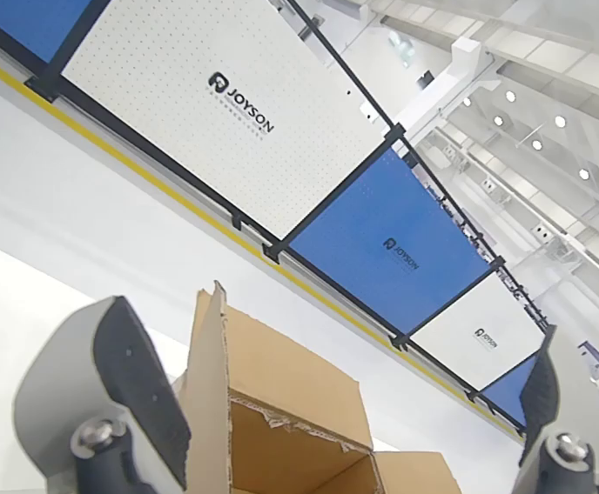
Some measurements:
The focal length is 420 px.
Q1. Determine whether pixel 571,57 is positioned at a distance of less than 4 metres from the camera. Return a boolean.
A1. false

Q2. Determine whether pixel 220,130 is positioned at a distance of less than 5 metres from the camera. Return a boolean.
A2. true

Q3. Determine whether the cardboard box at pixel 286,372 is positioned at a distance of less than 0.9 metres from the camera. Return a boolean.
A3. true

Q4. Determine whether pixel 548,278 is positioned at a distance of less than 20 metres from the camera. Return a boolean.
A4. true

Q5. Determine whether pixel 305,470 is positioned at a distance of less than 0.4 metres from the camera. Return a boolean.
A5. false

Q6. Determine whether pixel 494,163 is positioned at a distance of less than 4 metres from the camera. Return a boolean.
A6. false

